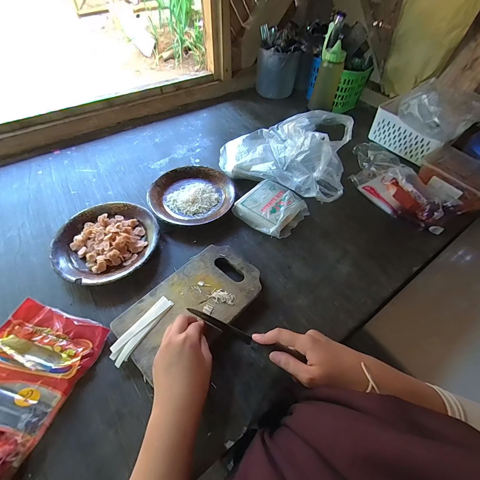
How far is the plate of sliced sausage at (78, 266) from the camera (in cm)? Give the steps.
Edges: (50, 243), (157, 243)
Real span ≈ 20.4 cm
Span in pixels = 157 - 50 = 107 px
Focal length ≈ 250 px
Depth = focal length · real span / span in pixels = 250 · 20.4 / 107 = 47.7 cm
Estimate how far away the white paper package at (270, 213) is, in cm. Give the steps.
Edges: (248, 191), (296, 226)
Real span ≈ 12.7 cm
Span in pixels = √((296 - 248)² + (226 - 191)²) = 59 px
Depth = focal length · real span / span in pixels = 250 · 12.7 / 59 = 53.8 cm
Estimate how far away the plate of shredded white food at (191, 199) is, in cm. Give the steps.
Edges: (147, 196), (235, 196)
Real span ≈ 20.0 cm
Span in pixels = 235 - 147 = 88 px
Depth = focal length · real span / span in pixels = 250 · 20.0 / 88 = 56.8 cm
